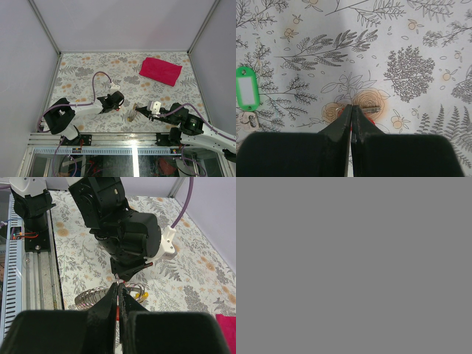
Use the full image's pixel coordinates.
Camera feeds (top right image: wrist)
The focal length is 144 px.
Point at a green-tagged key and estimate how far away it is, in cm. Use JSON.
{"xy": [248, 88], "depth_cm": 15.4}
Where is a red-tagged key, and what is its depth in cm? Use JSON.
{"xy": [371, 109], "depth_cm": 16.9}
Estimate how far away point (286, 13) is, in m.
0.145
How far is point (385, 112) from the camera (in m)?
0.171
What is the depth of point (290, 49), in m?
0.152
